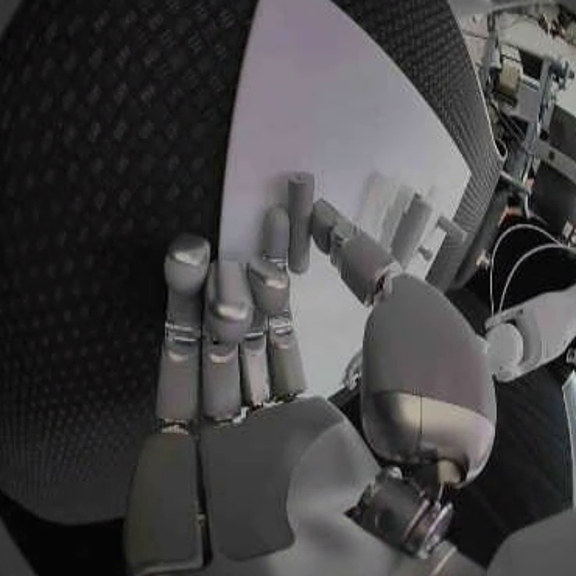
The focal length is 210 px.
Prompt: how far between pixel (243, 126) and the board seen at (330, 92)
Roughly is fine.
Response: 54mm

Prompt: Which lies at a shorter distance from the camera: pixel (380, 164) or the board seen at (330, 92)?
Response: The board seen at (330, 92)

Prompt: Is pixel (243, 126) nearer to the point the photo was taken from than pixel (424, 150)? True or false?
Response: True

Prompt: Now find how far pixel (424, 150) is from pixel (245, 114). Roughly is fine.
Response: 177mm

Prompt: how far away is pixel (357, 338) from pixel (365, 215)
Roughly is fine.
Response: 174mm

